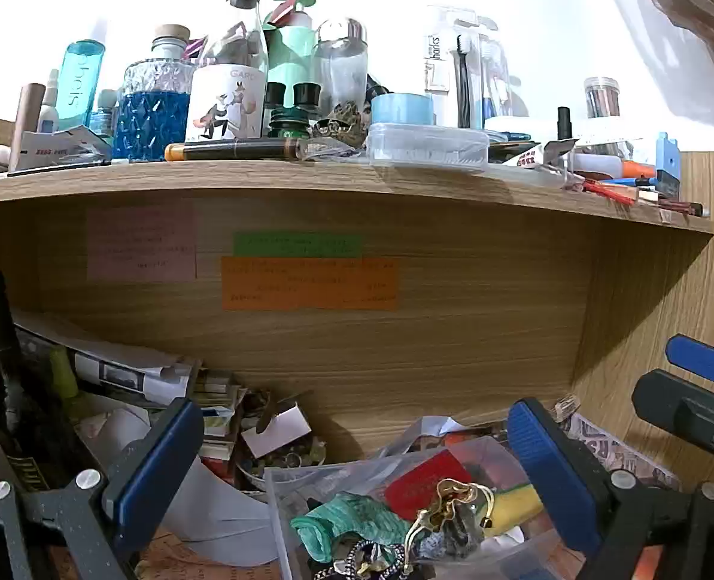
Question: Tell me the distance from the viewpoint to the spot at pixel 143,331. Give it in inches. Number only.
Answer: 15.4

Question: How far is the spot at pixel 533,443 from where the picture was taken, in inches? Number only.
Answer: 3.6

Question: Are the camera and the spot at pixel 580,355 separated by more than 30 inches? True or false?
Answer: false

Question: For the spot at pixel 181,80 and the spot at pixel 339,355, which is farther from the camera?
Answer: spot at pixel 339,355

Question: i need the depth for the spot at pixel 432,507
Give it in inches. Number only.
Answer: 9.9

